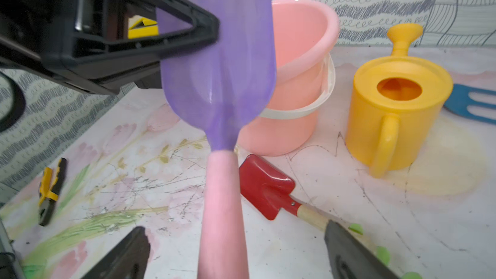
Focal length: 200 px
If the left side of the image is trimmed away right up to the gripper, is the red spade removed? No
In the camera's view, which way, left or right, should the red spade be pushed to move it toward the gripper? Left
